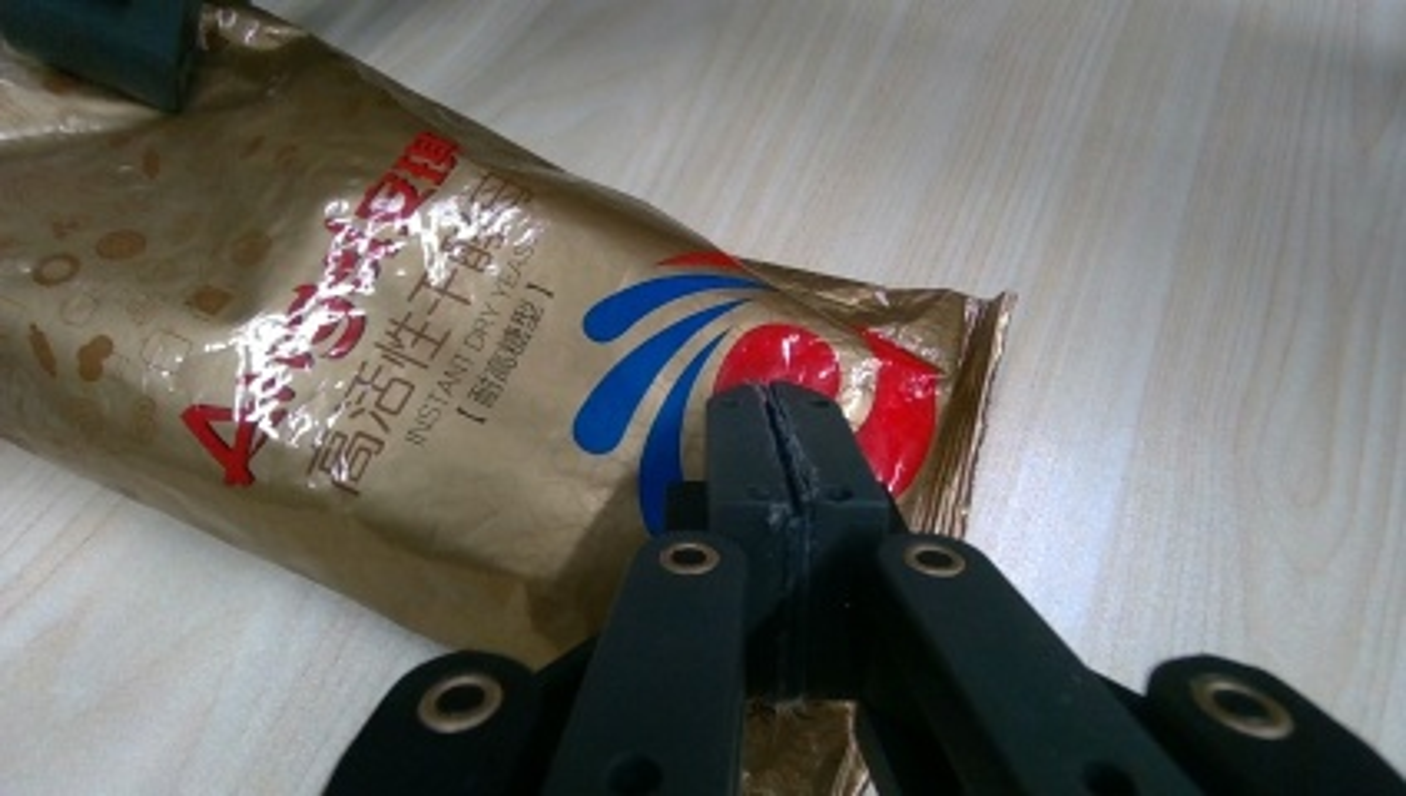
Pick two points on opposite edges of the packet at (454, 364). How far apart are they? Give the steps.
Real size: about 7.9 cm
Edge pixels: (364, 601), (533, 158)
Size in the image = sqrt((533 - 364)^2 + (601 - 158)^2) = 474 px
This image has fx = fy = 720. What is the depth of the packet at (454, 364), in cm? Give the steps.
Depth = focal length * real size / size in the image = 720 * 7.9 / 474 = 12.0 cm
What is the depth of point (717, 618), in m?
0.061
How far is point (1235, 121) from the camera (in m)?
0.183
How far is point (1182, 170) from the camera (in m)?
0.175
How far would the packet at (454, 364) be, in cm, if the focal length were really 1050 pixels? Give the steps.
Depth = focal length * real size / size in the image = 1050 * 7.9 / 474 = 17.5 cm
